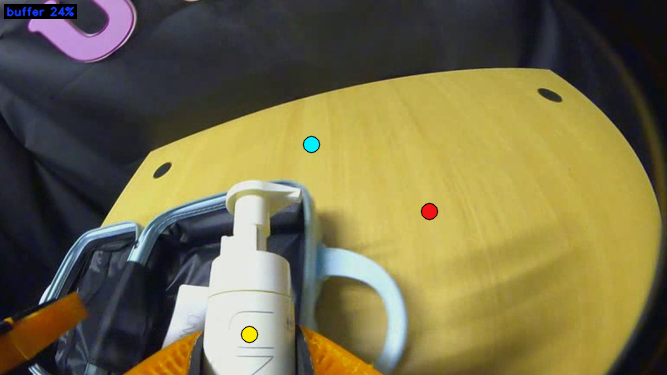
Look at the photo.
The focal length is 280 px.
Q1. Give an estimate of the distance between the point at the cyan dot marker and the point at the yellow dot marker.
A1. approx 40.0 centimeters

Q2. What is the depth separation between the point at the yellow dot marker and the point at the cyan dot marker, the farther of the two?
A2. By about 37.0 centimeters.

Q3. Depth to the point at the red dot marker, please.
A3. That's 31.2 centimeters.

